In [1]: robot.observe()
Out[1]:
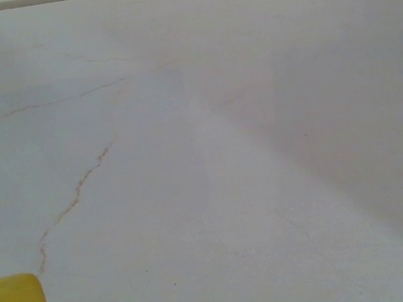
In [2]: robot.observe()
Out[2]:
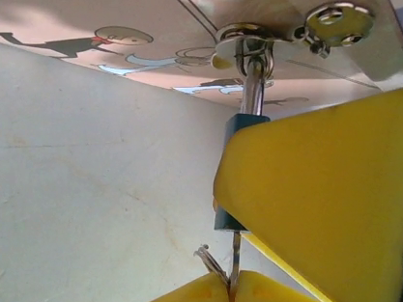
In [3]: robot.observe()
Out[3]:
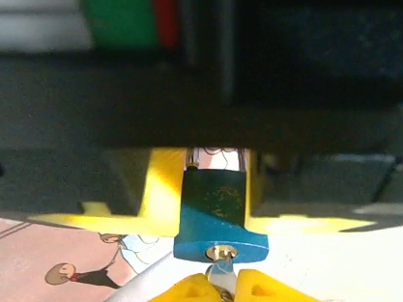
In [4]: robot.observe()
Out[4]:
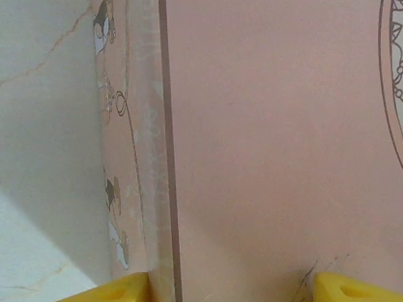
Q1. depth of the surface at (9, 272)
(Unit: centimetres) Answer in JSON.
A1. {"result_cm": 14.3}

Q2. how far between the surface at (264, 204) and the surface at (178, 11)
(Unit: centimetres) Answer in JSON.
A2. {"result_cm": 4.4}

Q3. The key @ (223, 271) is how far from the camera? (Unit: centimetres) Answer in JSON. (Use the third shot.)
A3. {"result_cm": 8.7}

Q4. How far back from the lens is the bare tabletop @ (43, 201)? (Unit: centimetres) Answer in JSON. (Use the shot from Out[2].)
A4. {"result_cm": 10.4}

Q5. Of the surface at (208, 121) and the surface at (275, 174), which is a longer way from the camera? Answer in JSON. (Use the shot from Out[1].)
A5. {"result": "surface at (208, 121)"}

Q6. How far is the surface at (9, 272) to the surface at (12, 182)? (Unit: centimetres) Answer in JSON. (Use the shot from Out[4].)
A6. {"result_cm": 3.3}

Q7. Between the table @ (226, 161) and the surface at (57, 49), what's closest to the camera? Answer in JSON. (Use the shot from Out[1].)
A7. {"result": "table @ (226, 161)"}

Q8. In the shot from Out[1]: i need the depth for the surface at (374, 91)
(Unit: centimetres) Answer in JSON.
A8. {"result_cm": 23.6}

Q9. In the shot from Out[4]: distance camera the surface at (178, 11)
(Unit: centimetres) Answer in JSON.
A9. {"result_cm": 7.3}

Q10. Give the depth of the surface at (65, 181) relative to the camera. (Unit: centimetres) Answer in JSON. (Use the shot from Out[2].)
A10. {"result_cm": 11.0}

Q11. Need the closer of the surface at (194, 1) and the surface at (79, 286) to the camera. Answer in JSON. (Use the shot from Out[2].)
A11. {"result": "surface at (194, 1)"}

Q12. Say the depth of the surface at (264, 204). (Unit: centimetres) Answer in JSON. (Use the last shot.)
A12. {"result_cm": 8.3}

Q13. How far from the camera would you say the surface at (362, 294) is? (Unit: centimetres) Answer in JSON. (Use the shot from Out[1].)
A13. {"result_cm": 15.5}

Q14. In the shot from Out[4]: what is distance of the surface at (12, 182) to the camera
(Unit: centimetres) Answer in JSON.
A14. {"result_cm": 14.1}

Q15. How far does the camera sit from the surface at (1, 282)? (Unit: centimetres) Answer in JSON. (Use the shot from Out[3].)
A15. {"result_cm": 13.4}

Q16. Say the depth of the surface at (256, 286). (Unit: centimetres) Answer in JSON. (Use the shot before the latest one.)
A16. {"result_cm": 8.1}

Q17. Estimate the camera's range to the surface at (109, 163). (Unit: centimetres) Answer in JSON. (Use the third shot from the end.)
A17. {"result_cm": 12.4}

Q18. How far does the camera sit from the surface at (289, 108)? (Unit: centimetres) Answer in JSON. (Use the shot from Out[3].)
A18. {"result_cm": 3.3}

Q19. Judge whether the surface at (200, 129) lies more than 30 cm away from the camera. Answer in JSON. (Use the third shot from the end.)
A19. {"result": false}

